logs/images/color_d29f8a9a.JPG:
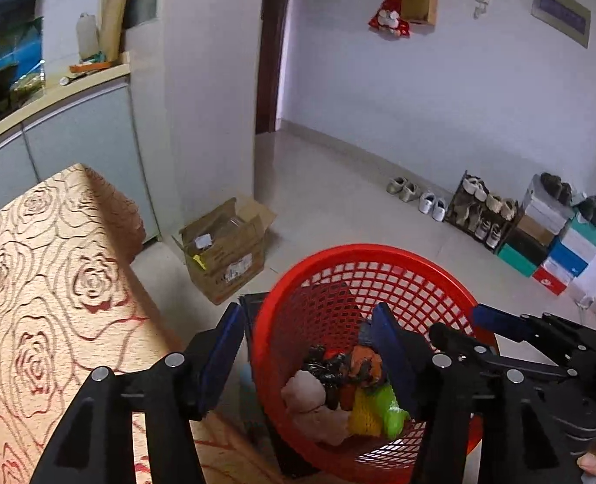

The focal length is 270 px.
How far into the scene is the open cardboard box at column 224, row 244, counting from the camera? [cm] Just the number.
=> 82.0
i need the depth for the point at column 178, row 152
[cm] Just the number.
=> 66.7
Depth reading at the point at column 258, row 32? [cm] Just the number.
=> 60.8
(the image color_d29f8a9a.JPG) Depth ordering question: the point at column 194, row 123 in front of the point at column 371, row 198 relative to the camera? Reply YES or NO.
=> YES
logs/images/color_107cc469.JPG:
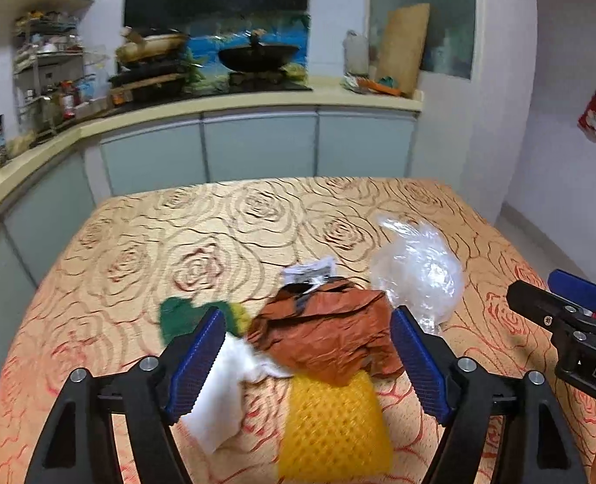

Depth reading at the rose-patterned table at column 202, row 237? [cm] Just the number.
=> 30.9
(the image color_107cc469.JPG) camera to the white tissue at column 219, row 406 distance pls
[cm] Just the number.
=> 12.8
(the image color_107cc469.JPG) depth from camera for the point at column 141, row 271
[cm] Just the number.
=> 25.9
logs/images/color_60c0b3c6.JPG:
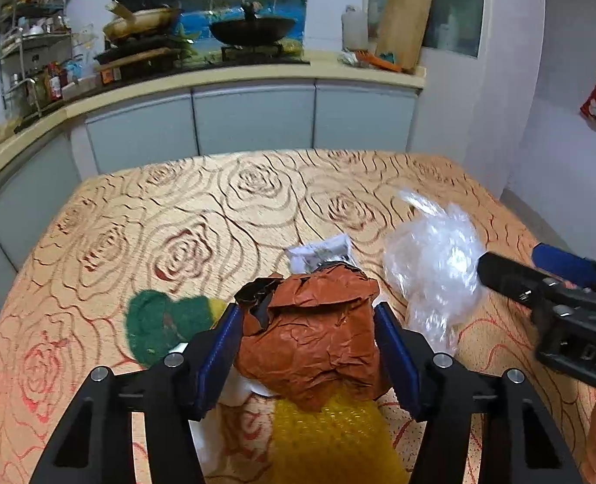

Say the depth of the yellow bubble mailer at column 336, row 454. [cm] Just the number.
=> 9.8
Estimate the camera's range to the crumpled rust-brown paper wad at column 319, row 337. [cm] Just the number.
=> 11.1
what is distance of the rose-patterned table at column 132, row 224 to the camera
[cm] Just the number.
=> 25.2
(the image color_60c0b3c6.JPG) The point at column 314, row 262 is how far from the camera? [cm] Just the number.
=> 17.8
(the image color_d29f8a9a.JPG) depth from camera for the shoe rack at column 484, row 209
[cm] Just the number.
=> 124.5
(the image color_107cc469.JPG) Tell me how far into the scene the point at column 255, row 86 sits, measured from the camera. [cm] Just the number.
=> 85.0
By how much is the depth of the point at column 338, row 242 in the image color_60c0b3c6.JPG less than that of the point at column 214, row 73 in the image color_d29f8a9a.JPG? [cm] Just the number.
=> 40.8
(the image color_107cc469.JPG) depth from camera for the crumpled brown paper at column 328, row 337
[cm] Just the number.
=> 14.5
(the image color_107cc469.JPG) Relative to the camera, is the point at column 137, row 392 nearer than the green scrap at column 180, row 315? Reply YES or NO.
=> YES
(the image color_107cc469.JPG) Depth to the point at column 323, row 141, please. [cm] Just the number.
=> 84.1
